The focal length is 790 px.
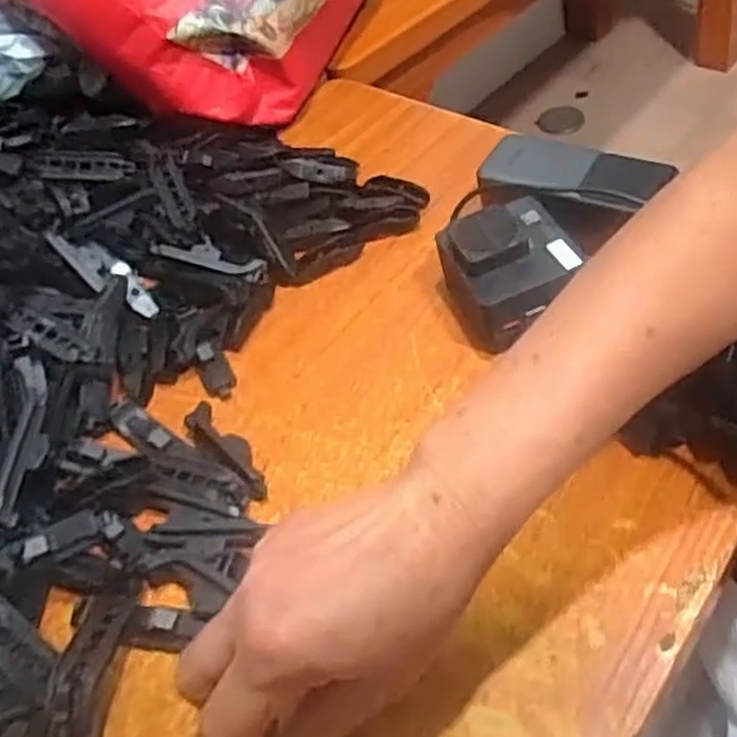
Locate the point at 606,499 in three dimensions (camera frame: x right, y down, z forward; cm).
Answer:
(12.2, 6.6, 40.8)

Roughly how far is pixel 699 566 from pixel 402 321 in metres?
0.233

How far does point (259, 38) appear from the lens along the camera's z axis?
63.0 centimetres

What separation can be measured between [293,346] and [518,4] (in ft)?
2.025

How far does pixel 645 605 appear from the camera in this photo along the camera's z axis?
0.372 meters

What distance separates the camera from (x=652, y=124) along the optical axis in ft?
5.186

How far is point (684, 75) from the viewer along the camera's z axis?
63.33 inches

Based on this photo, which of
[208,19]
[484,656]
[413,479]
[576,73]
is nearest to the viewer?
[413,479]

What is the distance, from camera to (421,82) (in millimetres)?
872

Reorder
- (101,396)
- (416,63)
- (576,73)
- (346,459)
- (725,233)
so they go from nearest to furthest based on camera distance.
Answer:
(725,233)
(346,459)
(101,396)
(416,63)
(576,73)

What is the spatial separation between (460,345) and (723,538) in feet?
0.616

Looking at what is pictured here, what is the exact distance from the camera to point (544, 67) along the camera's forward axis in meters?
1.886

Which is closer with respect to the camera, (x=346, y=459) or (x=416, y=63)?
(x=346, y=459)

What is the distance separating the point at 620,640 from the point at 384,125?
0.451 metres

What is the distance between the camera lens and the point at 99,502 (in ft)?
1.489

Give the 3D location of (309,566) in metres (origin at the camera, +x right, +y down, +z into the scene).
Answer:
(-0.019, 0.070, 0.320)

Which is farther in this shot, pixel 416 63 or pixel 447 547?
pixel 416 63

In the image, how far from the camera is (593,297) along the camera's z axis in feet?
1.023

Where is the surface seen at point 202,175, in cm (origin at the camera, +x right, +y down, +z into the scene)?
(-11.6, -14.1, 58.6)

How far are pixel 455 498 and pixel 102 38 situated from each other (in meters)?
0.501

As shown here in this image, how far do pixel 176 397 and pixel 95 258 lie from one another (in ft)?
0.408

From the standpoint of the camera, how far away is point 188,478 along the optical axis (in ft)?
1.523
